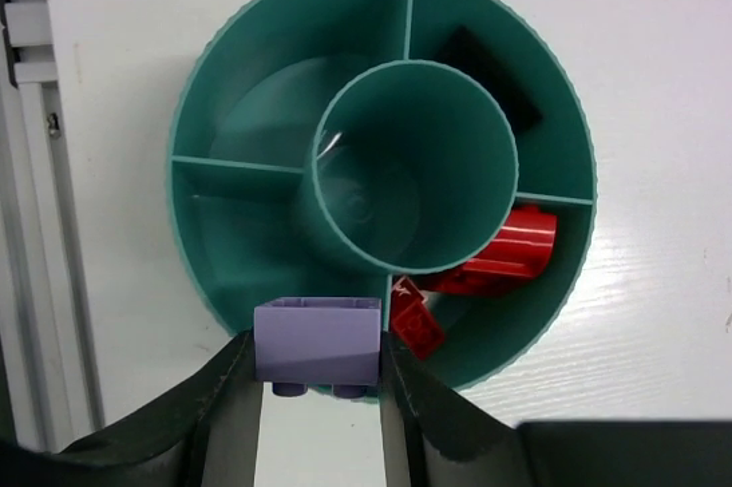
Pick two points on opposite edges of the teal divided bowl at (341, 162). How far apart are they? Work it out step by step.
Actual size ≈ 14.6 cm
Edge pixels: (175, 112), (594, 215)
Apparent size = sqrt((594 - 175)^2 + (215 - 112)^2) = 431 px
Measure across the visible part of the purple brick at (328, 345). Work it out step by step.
Actual size ≈ 3.1 cm
Edge pixels: (256, 345), (379, 345)
Apparent size = 379 - 256 = 123 px
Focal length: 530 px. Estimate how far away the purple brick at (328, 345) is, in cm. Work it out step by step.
Depth = focal length * actual size / apparent size = 530 * 3.1 / 123 = 13.4 cm
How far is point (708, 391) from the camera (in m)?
0.301
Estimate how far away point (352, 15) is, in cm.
19.9
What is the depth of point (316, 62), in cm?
23.2
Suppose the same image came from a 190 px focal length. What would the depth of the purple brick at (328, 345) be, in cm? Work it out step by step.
Depth = focal length * actual size / apparent size = 190 * 3.1 / 123 = 4.8 cm
